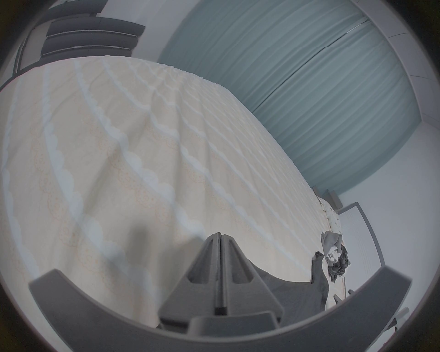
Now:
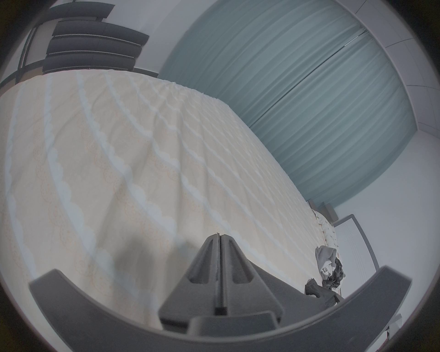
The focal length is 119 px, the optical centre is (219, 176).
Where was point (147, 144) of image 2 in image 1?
[145, 116]
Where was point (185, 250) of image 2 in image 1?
[185, 221]
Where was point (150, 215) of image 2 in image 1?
[146, 182]
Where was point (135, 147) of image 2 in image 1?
[132, 118]
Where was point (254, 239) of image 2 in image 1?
[260, 216]
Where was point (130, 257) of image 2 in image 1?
[121, 226]
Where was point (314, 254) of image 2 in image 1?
[320, 239]
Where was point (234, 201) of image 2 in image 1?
[237, 176]
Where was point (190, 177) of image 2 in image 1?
[190, 149]
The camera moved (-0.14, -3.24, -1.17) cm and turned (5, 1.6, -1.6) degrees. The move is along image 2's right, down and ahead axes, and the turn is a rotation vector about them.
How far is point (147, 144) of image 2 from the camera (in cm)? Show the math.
Same point in image 1: (145, 116)
Lens distortion: too large to triangulate
Depth ≈ 18.1 cm
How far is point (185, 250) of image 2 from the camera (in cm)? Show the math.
Same point in image 1: (185, 221)
Lens distortion: too large to triangulate
Depth ≈ 13.1 cm
